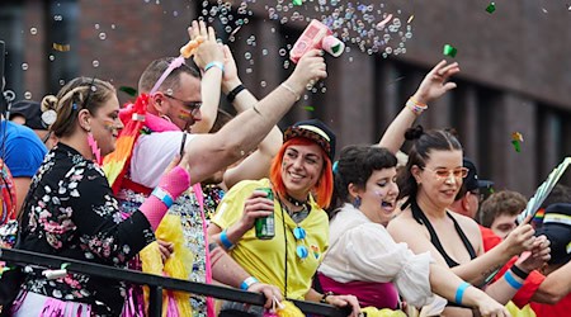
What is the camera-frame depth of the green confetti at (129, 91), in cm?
1477.2
